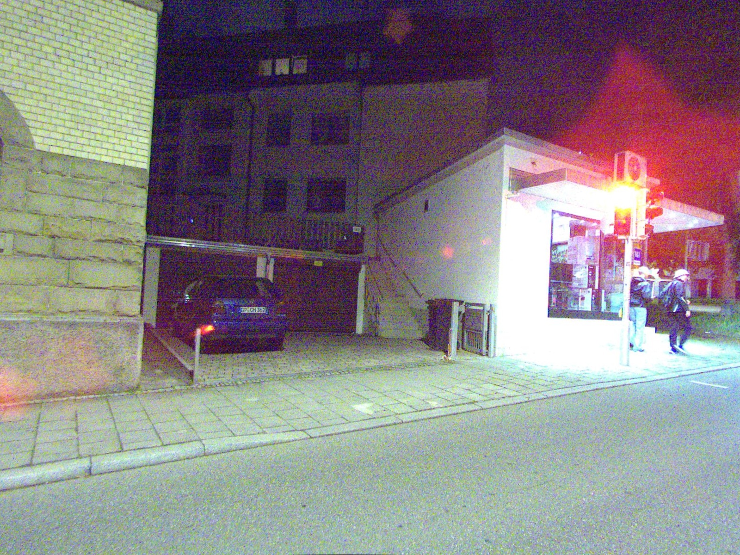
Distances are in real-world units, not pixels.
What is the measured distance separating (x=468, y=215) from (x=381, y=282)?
5155mm

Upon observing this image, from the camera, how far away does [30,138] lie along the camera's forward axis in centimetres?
491

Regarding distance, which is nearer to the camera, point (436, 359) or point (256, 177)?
point (436, 359)

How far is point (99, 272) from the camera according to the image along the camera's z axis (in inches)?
207

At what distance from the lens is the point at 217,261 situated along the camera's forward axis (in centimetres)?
1225

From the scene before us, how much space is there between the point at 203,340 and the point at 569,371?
243 inches

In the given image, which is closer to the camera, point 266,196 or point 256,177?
point 256,177

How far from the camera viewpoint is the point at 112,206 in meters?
5.34

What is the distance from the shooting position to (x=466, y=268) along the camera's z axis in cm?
1019

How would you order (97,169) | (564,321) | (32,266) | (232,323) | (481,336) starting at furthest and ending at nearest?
(564,321) → (481,336) → (232,323) → (97,169) → (32,266)

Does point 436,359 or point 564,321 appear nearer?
point 436,359

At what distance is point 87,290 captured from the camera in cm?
514

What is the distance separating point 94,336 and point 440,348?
616cm

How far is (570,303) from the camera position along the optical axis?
11126 mm

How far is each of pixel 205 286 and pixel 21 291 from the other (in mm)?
3280

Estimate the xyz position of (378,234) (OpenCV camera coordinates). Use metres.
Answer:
(0.29, -1.47, 16.30)

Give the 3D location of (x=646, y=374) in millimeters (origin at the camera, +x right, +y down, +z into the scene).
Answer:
(4641, 1565, 7882)

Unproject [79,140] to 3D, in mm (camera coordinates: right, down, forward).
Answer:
(-3392, -1537, 5173)

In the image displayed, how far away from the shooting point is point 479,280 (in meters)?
9.61

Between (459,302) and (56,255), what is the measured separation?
7810mm

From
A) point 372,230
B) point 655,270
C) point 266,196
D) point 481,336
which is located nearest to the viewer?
point 481,336

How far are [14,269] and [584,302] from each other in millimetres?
10921

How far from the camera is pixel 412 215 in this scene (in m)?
13.3
